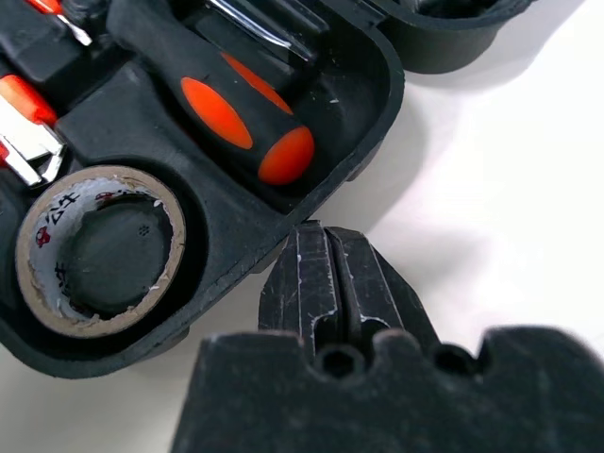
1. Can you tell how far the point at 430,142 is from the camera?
Approximately 143 mm
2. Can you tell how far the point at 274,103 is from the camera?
Approximately 116 mm
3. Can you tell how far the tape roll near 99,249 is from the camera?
Approximately 121 mm
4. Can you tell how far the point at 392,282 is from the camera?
Approximately 74 mm
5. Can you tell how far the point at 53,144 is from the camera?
Approximately 129 mm
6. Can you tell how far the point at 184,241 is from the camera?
Approximately 104 mm
